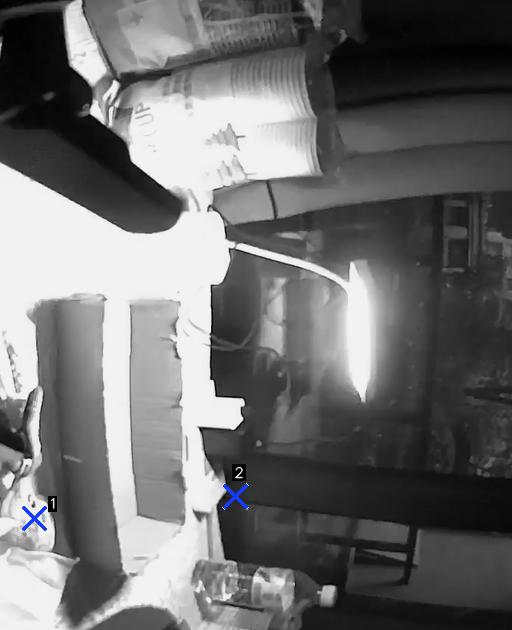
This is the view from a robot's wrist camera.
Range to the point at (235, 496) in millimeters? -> 748 mm
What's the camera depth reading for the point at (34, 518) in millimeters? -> 302 mm
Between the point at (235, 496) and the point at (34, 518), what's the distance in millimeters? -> 497 mm
